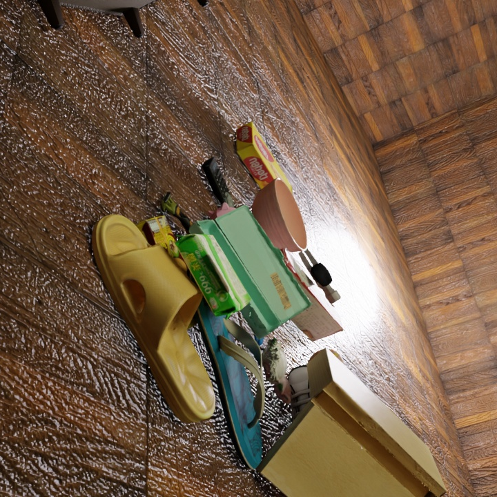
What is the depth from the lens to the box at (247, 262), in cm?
91.7
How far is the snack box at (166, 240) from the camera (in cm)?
82.3
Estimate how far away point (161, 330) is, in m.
0.697
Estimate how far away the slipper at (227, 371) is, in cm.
84.0
